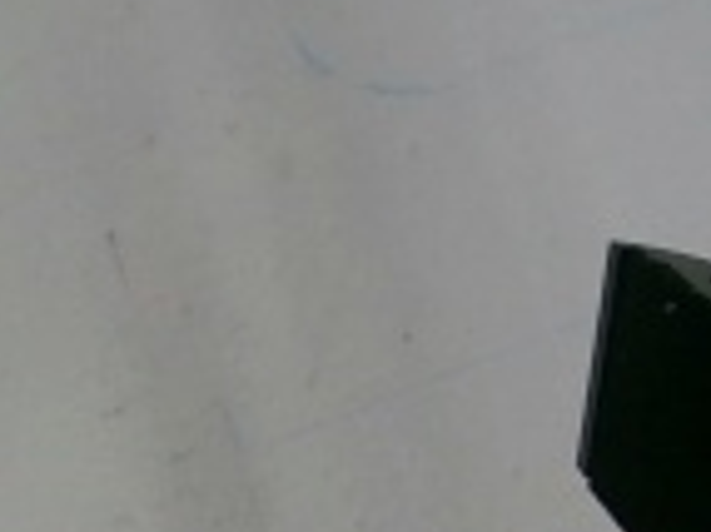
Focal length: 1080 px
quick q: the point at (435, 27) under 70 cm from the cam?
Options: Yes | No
Yes
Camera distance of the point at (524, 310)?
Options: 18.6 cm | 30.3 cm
30.3 cm
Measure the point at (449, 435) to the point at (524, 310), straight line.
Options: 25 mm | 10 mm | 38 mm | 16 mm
38 mm
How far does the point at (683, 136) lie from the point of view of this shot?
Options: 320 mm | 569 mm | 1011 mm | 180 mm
320 mm
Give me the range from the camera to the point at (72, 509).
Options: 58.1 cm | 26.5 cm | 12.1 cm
26.5 cm
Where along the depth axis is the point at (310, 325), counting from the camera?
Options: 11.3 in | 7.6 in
11.3 in
